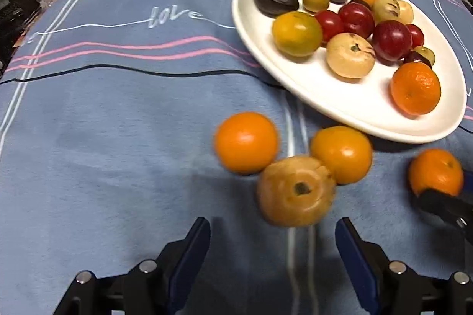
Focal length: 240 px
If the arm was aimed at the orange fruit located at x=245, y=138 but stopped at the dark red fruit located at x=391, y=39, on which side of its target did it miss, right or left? right
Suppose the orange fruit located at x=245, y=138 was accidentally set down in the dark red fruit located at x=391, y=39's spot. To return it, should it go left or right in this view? left
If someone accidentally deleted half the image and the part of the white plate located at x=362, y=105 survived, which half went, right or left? left
